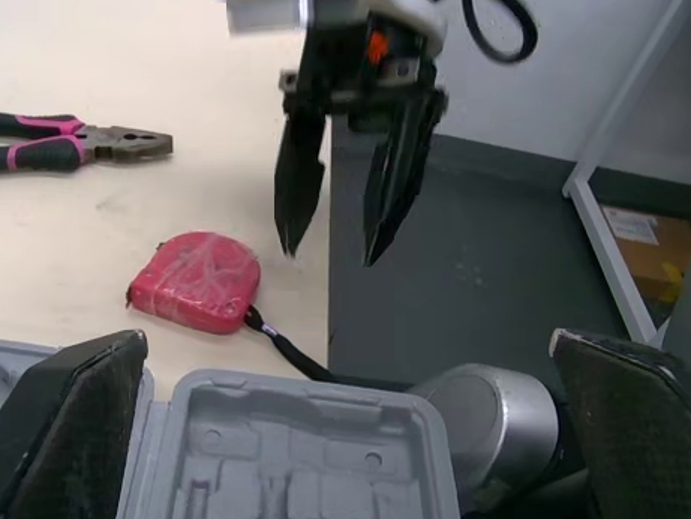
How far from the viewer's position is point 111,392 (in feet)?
0.261

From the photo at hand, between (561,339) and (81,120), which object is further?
(81,120)

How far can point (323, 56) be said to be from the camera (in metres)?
0.256

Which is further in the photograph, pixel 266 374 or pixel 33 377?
pixel 266 374

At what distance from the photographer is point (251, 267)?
0.313 metres

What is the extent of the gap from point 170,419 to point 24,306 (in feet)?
0.349

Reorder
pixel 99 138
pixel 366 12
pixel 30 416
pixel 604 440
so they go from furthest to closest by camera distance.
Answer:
1. pixel 99 138
2. pixel 366 12
3. pixel 604 440
4. pixel 30 416

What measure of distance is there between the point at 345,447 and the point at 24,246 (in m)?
0.202

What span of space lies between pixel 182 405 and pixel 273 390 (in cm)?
4.0

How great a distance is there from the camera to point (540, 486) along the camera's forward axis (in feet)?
1.125

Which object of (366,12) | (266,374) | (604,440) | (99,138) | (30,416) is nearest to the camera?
(30,416)

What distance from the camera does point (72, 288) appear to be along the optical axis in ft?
0.970

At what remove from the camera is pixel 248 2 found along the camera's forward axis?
0.728ft

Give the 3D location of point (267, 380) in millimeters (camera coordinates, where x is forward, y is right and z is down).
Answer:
(258, -34, 53)

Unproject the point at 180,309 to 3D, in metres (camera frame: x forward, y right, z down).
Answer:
(0.288, -0.081, 0.025)

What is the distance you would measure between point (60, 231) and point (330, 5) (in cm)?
19.5

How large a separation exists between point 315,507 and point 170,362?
0.101 meters

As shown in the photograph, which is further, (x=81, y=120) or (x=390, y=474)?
(x=81, y=120)

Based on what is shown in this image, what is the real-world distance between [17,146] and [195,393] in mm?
209

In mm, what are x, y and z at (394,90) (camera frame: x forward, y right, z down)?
(259, 21, -72)

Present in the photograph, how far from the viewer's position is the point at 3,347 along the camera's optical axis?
23.8 centimetres

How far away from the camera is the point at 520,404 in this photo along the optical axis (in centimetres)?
35.6

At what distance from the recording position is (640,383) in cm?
7.9
